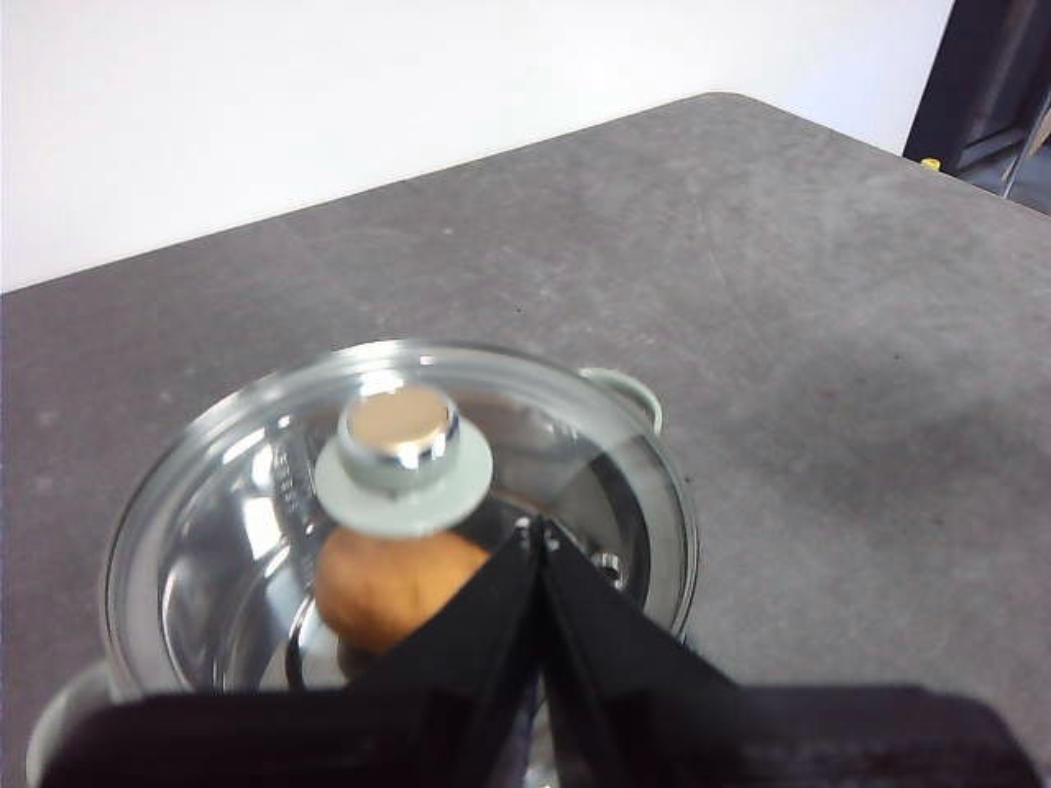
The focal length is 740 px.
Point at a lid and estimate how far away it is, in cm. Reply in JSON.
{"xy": [444, 444], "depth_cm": 27.4}
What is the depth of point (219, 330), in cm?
63.0
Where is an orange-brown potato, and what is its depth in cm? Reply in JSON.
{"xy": [378, 586], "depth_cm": 33.9}
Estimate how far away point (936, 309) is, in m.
0.670
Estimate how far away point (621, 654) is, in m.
0.085
